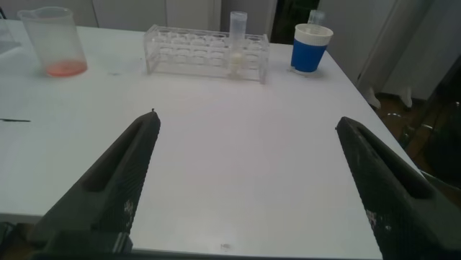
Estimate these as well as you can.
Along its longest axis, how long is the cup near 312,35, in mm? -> 99 mm
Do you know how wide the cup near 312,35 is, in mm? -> 63 mm
